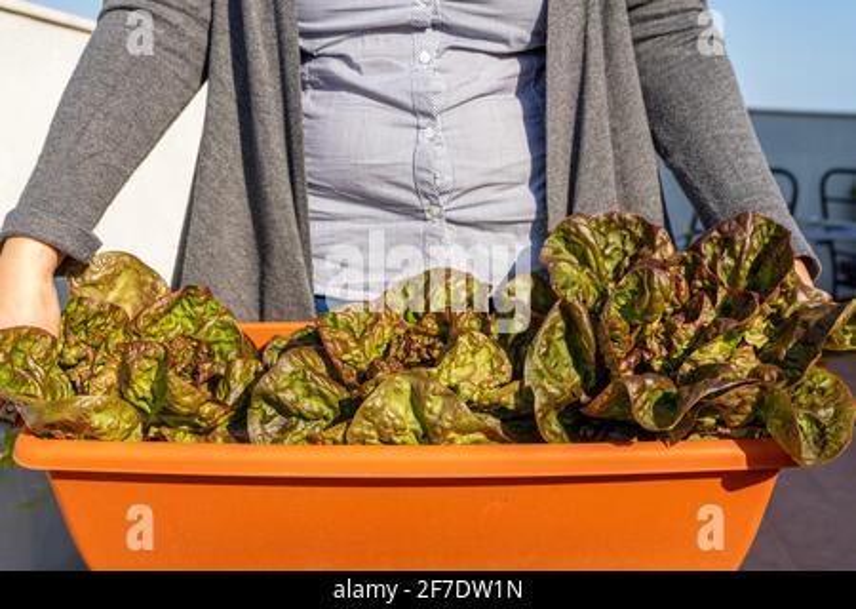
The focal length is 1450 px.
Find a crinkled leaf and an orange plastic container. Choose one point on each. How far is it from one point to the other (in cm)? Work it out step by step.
Crinkled leaf: at (419, 415), depth ~ 112.4 cm
Orange plastic container: at (409, 501), depth ~ 108.6 cm
Offset across the image ~ 6.2 cm
Depth offset = 112.4 - 108.6 = 3.8 cm
Straight-line distance = sqrt(offset across the image**2 + depth offset**2) = sqrt(6.2**2 + 3.8**2) = 7.3 cm
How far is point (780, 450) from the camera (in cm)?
110.4
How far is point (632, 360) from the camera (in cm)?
116.5
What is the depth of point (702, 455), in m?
1.08
